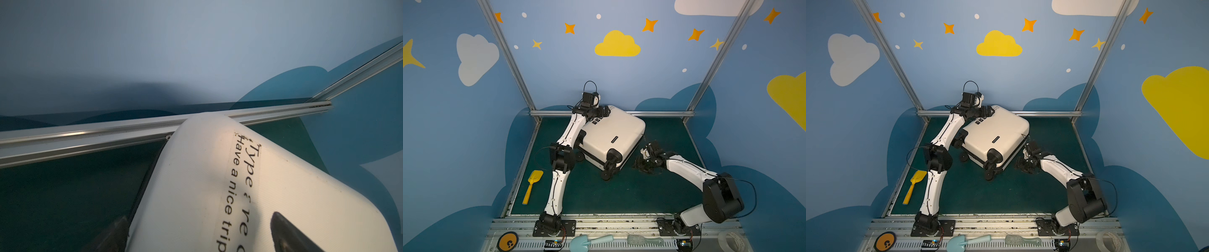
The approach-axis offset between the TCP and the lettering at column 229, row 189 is 1.2 centimetres.
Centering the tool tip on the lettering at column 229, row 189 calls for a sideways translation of 2.2 centimetres to the right.
